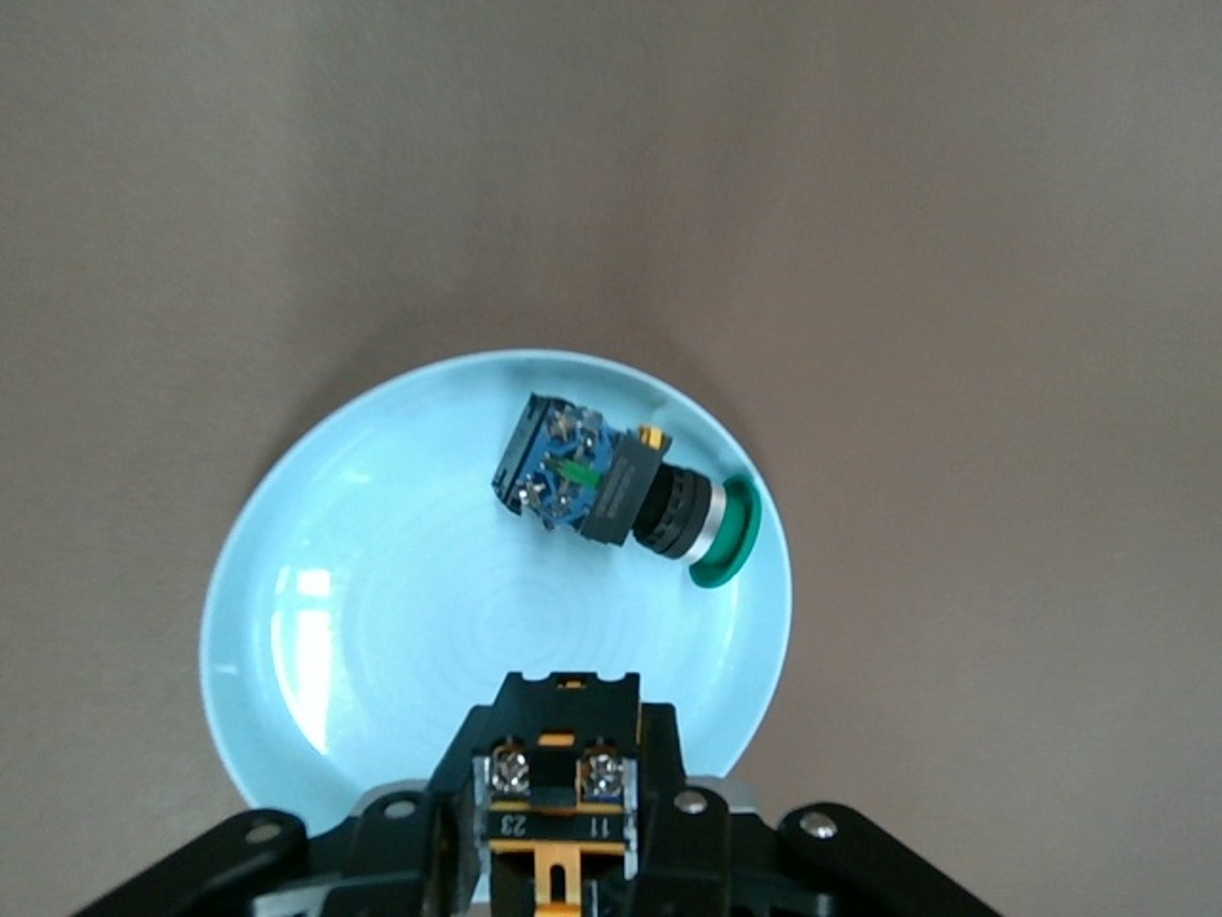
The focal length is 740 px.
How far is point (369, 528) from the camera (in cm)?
22.5
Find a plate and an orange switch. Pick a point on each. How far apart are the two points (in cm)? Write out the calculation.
Plate: at (382, 593), depth ≈ 23.2 cm
Orange switch: at (554, 765), depth ≈ 11.9 cm
Offset in the image plane ≈ 6.4 cm
Depth offset = 23.2 - 11.9 = 11.3 cm
Straight-line distance = √(offset in the image plane² + depth offset²) = √(6.4² + 11.3²) = 13.0 cm
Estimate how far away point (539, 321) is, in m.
0.230
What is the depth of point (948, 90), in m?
0.253
